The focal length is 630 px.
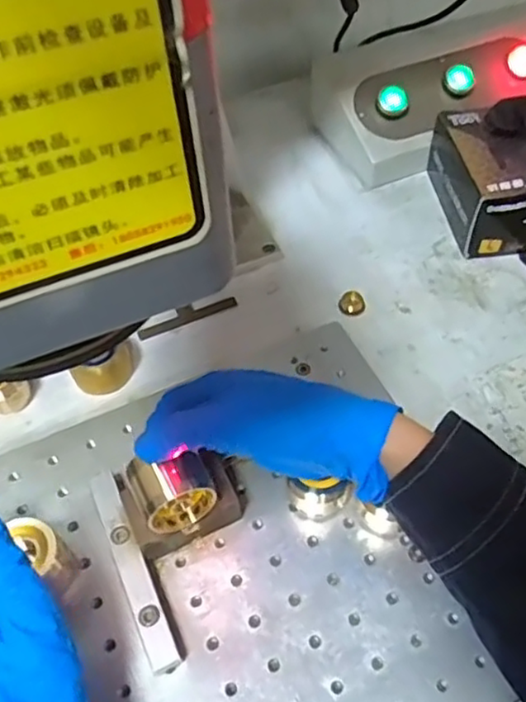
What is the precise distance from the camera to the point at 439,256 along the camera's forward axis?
52.3 cm

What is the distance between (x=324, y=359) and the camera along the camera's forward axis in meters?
0.460

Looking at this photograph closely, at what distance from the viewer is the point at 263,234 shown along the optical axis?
545 millimetres

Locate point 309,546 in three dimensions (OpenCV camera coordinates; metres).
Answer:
(0.028, 0.116, 0.379)

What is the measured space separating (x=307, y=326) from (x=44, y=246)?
1.273ft

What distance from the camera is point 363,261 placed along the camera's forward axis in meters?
0.526

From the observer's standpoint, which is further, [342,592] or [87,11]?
[342,592]

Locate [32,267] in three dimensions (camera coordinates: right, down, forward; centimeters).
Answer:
(-3.8, -1.4, 10.8)

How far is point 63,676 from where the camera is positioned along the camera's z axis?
283 mm

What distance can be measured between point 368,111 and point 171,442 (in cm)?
37.9

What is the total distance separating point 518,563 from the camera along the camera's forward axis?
12.73 inches

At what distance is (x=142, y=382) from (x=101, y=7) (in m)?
0.393

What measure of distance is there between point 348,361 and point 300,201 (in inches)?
7.27

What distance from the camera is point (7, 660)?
0.275 meters

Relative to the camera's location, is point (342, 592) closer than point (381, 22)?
Yes

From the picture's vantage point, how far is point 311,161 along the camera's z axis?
605 millimetres

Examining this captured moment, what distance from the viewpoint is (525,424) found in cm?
42.6

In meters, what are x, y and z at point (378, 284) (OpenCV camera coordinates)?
(0.094, -0.054, 0.510)

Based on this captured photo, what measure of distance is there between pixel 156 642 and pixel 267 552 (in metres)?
0.077

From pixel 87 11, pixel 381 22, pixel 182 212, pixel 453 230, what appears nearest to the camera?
pixel 87 11

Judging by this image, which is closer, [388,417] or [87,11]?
[87,11]

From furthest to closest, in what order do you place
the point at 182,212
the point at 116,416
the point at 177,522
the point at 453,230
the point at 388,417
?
the point at 453,230
the point at 116,416
the point at 177,522
the point at 388,417
the point at 182,212

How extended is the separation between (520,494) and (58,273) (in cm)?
27.1
